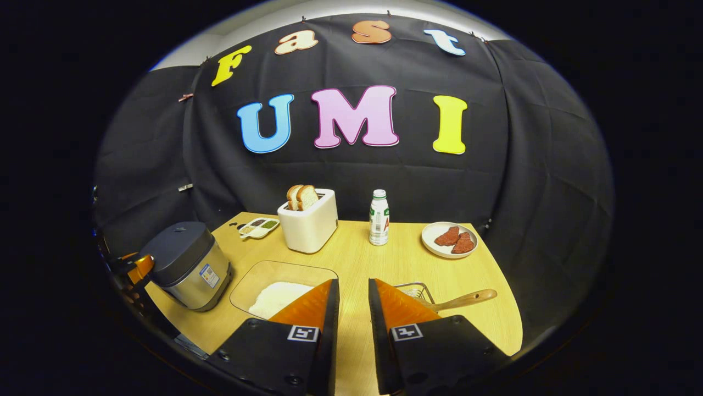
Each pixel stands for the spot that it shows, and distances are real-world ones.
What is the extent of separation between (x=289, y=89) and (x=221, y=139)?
0.448 metres

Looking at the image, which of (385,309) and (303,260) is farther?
(303,260)

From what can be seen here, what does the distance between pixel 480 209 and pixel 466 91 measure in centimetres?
68.6

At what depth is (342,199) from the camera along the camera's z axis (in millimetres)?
813

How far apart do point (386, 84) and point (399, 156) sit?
0.382 meters

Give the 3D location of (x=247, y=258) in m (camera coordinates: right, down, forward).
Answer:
(-0.346, 0.208, 0.481)

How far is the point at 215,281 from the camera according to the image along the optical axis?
0.280m

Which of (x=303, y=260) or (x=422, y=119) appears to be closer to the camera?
(x=303, y=260)

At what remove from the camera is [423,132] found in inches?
25.77

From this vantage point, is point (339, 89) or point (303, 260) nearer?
point (303, 260)

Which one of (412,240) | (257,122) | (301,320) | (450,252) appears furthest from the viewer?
(257,122)

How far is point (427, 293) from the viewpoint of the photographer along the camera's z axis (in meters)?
0.340

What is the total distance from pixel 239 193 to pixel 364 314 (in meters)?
0.852

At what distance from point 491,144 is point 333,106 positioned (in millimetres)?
781

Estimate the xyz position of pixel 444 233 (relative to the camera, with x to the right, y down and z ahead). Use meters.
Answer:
(0.334, 0.126, 0.567)

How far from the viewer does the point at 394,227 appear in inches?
26.68

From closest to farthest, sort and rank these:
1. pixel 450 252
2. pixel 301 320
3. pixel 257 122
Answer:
pixel 301 320
pixel 450 252
pixel 257 122

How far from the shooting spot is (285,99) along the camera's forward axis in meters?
0.634

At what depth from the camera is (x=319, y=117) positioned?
0.674 metres

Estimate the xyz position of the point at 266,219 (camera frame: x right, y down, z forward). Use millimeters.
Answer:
(-389, 83, 722)

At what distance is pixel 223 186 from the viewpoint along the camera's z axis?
2.532ft

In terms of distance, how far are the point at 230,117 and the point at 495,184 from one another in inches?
56.39

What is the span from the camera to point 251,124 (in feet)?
2.192
